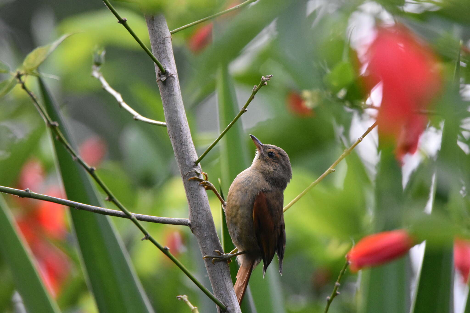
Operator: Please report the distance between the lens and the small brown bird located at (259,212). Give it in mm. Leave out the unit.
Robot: 533
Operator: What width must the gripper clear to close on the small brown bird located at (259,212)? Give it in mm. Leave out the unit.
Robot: 46
